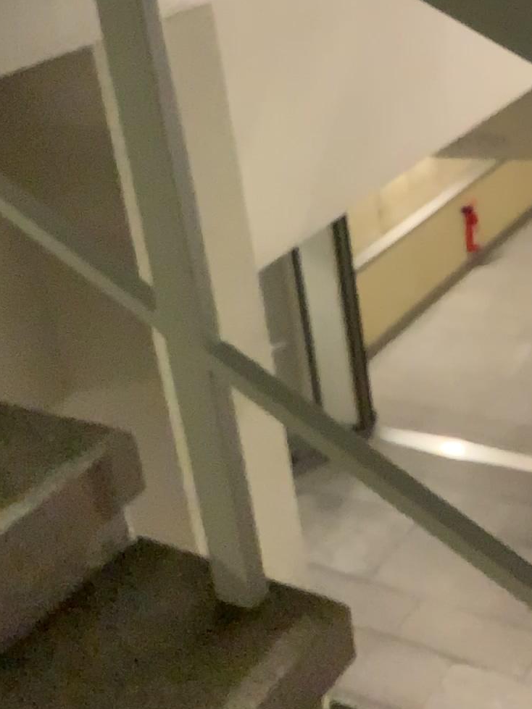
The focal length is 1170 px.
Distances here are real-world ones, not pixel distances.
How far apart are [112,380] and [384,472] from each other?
1483mm

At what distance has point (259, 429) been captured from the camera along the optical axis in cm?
128

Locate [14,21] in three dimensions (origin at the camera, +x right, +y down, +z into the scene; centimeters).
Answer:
(-43, -58, 199)

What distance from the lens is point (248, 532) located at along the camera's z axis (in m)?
1.34

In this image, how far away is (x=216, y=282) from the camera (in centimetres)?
270

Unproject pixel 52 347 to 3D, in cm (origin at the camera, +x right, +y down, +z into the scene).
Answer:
(-47, -2, 259)

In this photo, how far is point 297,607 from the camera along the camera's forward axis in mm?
1395

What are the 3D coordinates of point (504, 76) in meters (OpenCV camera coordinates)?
(0.86, -1.00, 4.13)

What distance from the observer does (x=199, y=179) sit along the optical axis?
101 inches

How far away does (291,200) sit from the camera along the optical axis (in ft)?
10.5

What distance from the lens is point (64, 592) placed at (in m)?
1.43

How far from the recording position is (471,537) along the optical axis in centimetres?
114

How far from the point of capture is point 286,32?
316cm

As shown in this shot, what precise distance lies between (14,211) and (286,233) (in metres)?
1.88
